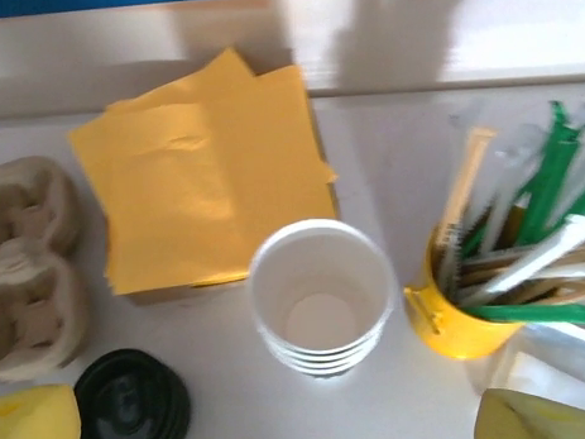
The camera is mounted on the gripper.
Measured from the camera, is point (565, 167) farther than point (94, 325)? Answer yes or no. no
Let me know whether point (15, 227) is farther from the camera than 100 cm. Answer yes or no. no
More than 30 cm between the camera and point (144, 8)? Answer yes or no. yes
Is point (234, 213) at less than 28 cm from the camera? Answer yes or no. no
Distance between point (234, 213) and point (144, 8) please
Reply in plain English. Roughly 22.4 cm.
What's the range from the camera to point (5, 204)? Reply in plain English. It's 48.9 cm away.
